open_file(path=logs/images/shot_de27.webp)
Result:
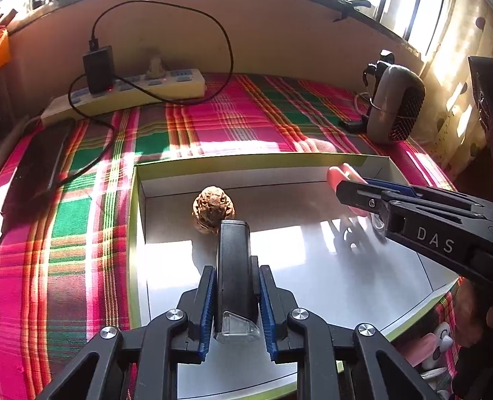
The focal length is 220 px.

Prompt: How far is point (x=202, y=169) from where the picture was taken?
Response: Roughly 15.5 cm from the viewpoint.

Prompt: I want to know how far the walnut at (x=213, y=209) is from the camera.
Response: The depth is 13.2 cm.

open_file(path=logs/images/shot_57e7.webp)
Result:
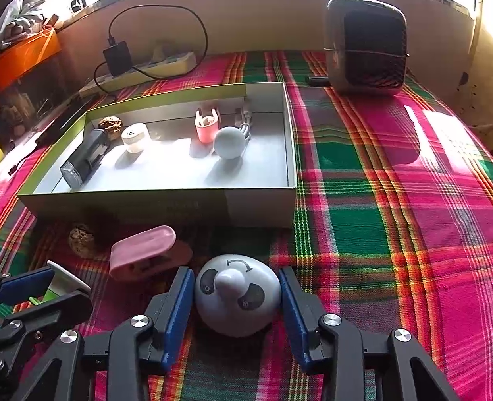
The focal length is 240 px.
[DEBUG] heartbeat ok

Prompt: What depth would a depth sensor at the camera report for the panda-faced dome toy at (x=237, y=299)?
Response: Estimated at 9.9 cm.

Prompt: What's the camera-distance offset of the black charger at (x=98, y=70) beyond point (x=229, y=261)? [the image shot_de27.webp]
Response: Something like 10.8 cm.

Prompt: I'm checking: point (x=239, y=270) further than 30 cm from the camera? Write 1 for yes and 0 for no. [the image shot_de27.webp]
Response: 0

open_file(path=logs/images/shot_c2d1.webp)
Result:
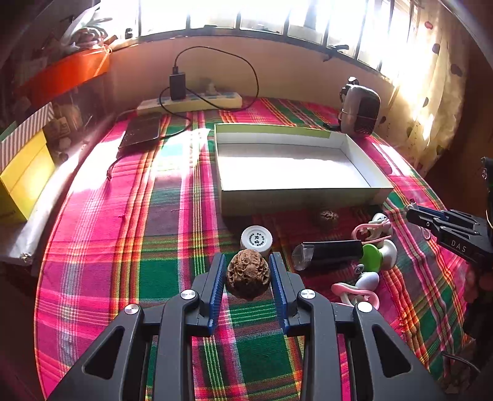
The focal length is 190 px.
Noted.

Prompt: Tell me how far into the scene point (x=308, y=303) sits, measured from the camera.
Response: About 7.2 cm from the camera.

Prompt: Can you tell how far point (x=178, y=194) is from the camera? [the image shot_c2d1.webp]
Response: The camera is 21.0 cm from point (x=178, y=194).

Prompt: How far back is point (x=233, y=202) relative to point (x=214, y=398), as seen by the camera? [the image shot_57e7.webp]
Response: 4.9 cm, approximately.

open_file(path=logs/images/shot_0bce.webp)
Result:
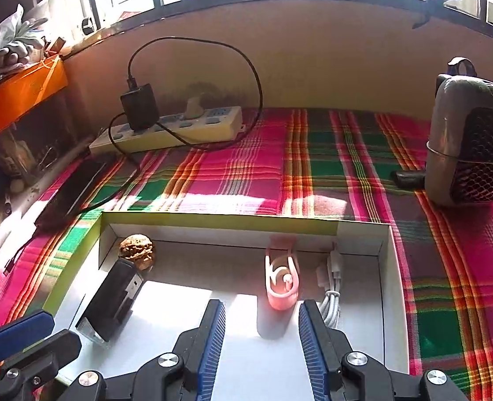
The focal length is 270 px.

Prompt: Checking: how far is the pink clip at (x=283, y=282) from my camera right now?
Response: Roughly 16.8 cm from the viewpoint.

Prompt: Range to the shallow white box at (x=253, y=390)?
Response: Maybe 12.9 cm.

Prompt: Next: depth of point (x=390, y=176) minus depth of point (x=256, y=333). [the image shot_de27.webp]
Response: It's 11.0 cm deeper.

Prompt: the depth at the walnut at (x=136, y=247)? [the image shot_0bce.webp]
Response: 19.7 cm, roughly.

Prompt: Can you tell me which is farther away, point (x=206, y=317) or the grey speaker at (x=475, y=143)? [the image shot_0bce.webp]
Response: That's the grey speaker at (x=475, y=143).

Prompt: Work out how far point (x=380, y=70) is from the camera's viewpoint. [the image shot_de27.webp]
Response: 23.7 cm, roughly.

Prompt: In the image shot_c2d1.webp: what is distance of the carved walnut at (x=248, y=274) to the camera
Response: The carved walnut at (x=248, y=274) sits about 10.0 cm away.

